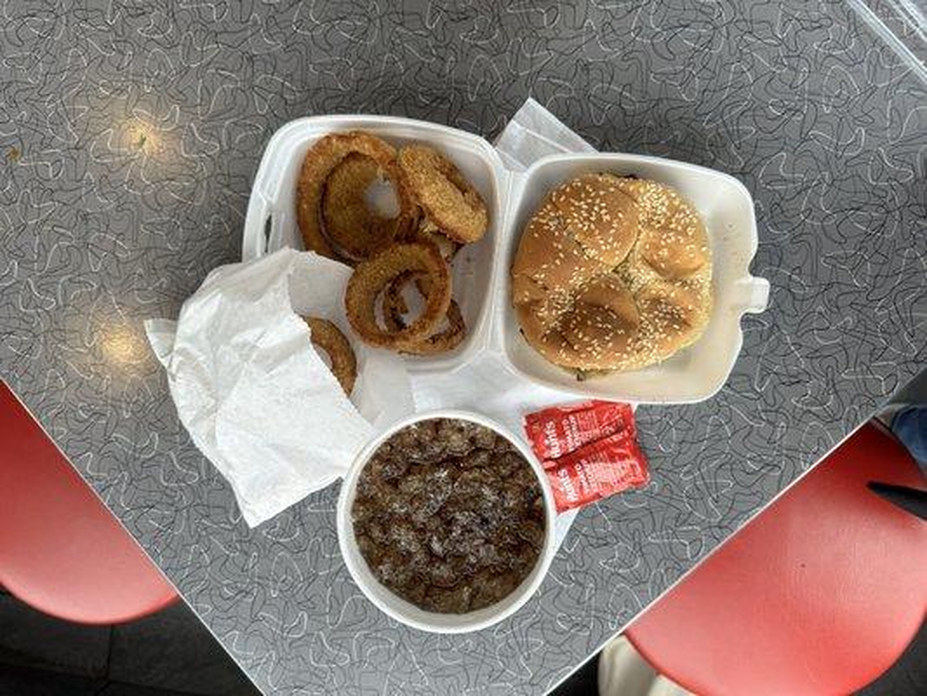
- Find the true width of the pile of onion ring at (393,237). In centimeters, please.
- Best guess: 10.0 cm.
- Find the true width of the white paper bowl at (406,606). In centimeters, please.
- Best guess: 12.3 cm.
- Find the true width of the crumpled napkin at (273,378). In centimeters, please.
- Best guess: 13.5 cm.
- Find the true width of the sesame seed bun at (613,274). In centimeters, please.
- Best guess: 11.8 cm.
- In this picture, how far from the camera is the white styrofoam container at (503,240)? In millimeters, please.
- It's roughly 798 mm from the lens.
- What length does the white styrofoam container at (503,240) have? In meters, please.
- My estimate is 0.307 m.
